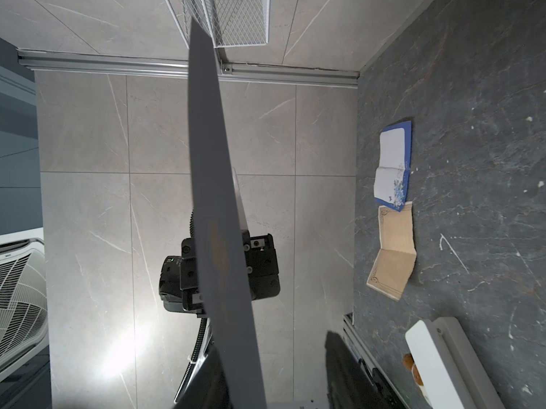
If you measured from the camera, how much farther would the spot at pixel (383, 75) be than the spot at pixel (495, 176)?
Relative to the spot at pixel (495, 176), the spot at pixel (383, 75) is further back by 268 mm.
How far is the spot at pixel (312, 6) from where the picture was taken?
The spot at pixel (312, 6) lies at roughly 484 mm from the camera.
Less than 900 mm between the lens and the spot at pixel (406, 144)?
yes
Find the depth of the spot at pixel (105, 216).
The spot at pixel (105, 216) has a depth from the camera of 739 mm.
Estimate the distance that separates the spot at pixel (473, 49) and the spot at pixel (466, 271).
distance from the spot at pixel (473, 49) to the spot at pixel (466, 271) is roughly 293 mm
